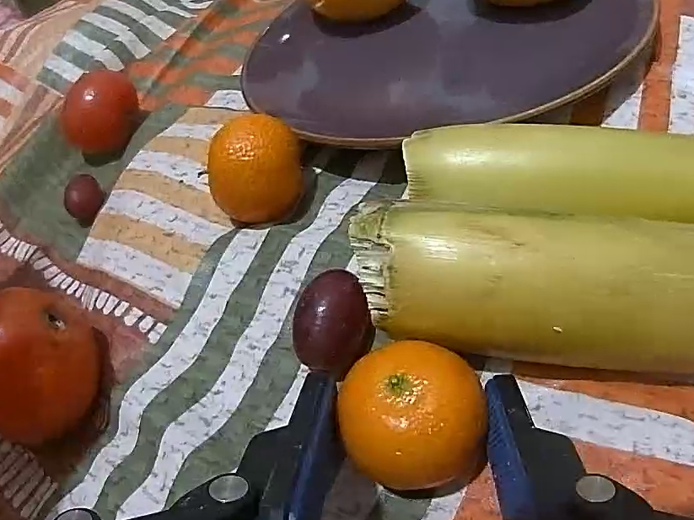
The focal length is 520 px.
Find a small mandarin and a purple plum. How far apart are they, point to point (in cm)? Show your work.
Small mandarin: pixel (411, 413), depth ≈ 10.2 cm
Purple plum: pixel (331, 319), depth ≈ 13.2 cm
Difference in the image plane ≈ 2.6 cm
Depth difference = 13.2 - 10.2 = 3.0 cm
Total distance = √(difference in the image plane² + depth difference²) = √(2.6² + 3.0²) = 4.0 cm
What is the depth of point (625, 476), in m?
0.11
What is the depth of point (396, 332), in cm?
12.2
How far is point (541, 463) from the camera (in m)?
0.09
